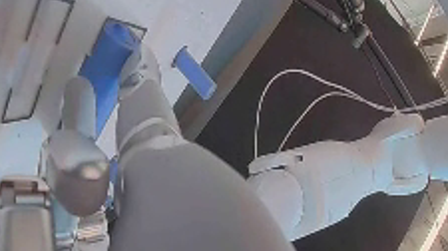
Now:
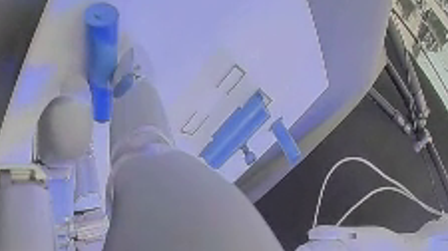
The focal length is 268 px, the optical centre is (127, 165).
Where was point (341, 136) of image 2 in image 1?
[271, 51]
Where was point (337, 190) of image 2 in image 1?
[274, 109]
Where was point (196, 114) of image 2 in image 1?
[14, 94]
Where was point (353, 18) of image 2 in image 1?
out of view
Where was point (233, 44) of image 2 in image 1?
out of view
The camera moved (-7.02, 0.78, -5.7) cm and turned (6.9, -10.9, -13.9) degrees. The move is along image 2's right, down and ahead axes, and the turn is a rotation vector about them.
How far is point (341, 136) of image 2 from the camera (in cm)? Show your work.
In image 1: (271, 51)
Lens distortion: too large to triangulate
Depth by eye ≈ 60.8 cm
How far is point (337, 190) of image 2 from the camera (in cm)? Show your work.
In image 1: (274, 109)
Lens distortion: too large to triangulate
Depth by eye ≈ 62.0 cm
